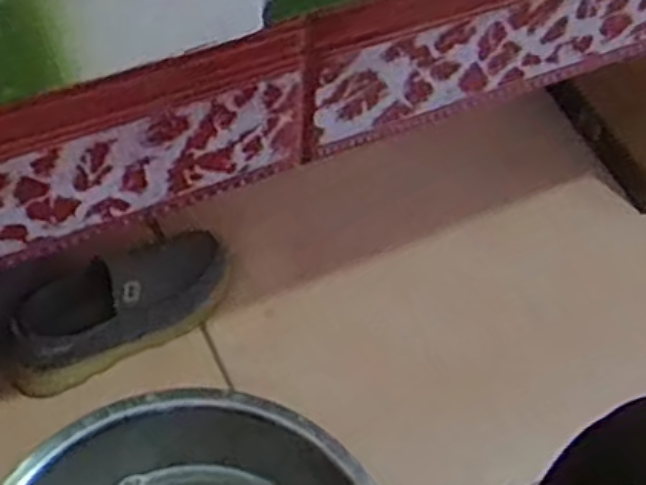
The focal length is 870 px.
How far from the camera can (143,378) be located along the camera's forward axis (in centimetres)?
95.0

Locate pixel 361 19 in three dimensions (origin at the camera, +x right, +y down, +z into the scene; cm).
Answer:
(2.1, -12.3, 48.0)

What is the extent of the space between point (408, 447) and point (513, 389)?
0.457 feet

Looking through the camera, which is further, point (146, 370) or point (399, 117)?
point (146, 370)

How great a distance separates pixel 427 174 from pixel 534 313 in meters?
0.23

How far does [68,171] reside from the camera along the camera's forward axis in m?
0.47

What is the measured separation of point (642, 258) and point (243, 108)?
0.68 metres

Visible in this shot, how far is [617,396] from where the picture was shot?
982mm

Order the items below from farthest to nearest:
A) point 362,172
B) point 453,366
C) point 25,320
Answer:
point 362,172 → point 453,366 → point 25,320

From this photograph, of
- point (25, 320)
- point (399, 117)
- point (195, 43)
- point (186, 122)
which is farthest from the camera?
point (25, 320)

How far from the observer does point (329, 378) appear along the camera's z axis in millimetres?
973

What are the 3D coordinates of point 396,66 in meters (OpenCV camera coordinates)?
(0.045, -0.107, 0.530)

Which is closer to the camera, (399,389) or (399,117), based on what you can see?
(399,117)

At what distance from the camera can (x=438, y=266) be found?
1.03m

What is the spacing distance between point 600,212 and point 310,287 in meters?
0.36

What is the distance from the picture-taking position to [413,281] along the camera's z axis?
3.350 ft

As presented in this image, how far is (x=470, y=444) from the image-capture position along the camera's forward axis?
0.96 meters

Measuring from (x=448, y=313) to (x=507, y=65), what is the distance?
1.574 ft

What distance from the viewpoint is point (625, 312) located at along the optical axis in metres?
1.01

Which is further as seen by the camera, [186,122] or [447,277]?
[447,277]

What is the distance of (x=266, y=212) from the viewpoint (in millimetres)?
1070

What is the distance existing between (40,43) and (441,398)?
72.9 centimetres

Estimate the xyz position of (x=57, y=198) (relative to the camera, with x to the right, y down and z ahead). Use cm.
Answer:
(-14.7, -2.4, 48.5)
